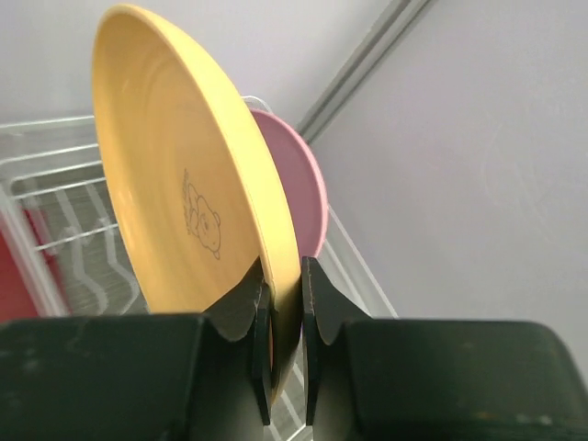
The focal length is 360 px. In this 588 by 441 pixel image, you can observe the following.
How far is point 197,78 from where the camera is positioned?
4.09 inches

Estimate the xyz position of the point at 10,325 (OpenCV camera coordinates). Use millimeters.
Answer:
(-28, 10, 34)

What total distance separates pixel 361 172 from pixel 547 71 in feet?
0.92

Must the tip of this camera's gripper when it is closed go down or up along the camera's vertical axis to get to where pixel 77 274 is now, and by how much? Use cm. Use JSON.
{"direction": "down", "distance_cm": 4.1}

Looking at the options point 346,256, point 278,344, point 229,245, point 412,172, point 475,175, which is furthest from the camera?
point 346,256

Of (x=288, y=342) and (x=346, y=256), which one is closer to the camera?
(x=288, y=342)

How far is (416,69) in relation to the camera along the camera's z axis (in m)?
0.47

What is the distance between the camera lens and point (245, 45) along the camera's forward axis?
0.40 metres

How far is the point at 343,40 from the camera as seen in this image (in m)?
0.47

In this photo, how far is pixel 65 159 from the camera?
0.41 m

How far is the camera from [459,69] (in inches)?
16.98

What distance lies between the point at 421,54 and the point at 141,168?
1.305 feet

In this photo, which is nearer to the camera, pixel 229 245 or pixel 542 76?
pixel 229 245

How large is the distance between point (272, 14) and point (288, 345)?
0.37 metres

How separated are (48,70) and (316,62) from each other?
313 millimetres

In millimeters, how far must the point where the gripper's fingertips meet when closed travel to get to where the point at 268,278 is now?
43

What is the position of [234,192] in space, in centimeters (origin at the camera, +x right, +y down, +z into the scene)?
(-2.5, -1.2, 15.1)

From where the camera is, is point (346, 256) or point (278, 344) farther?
point (346, 256)

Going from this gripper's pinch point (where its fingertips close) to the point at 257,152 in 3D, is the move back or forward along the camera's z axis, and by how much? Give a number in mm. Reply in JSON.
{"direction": "back", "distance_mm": 43}

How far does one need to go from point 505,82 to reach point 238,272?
391 millimetres

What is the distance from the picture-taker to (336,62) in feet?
1.66

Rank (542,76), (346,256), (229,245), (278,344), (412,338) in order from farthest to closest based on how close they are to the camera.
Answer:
(346,256), (542,76), (229,245), (278,344), (412,338)

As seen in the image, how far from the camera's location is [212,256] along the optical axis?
186mm

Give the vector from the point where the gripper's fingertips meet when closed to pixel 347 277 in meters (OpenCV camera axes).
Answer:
(0.086, 0.072, 0.422)

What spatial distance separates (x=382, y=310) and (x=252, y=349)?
56.4 centimetres

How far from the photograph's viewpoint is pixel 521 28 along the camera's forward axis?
37.4cm

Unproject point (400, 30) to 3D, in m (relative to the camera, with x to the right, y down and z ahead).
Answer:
(0.135, -0.243, 0.459)
